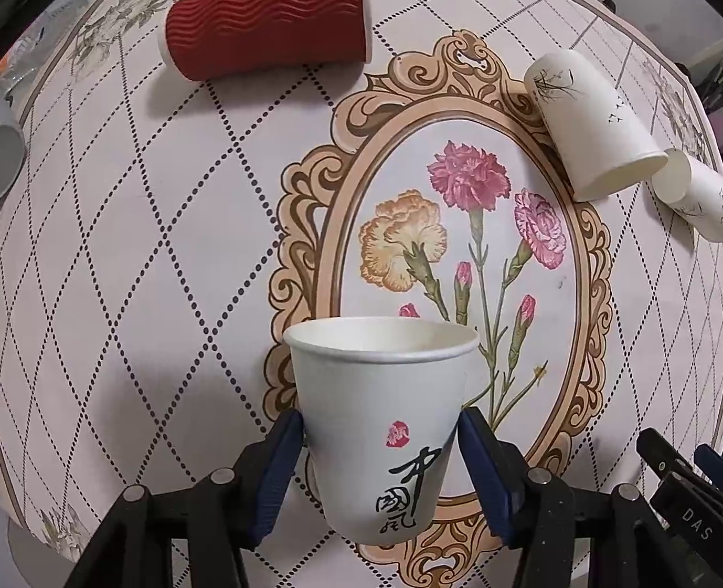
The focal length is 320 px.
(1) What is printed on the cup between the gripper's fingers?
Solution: Black Chinese-style characters and a small red mark
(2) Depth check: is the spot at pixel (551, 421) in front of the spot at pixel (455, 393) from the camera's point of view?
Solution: No.
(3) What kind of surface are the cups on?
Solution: They are on a round-edged table surface decorated with flowers, an ornate oval frame and dotted diamond lines.
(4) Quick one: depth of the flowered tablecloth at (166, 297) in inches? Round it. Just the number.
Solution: 6
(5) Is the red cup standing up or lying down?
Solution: Lying on its side
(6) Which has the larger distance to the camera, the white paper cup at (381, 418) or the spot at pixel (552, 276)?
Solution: spot at pixel (552, 276)
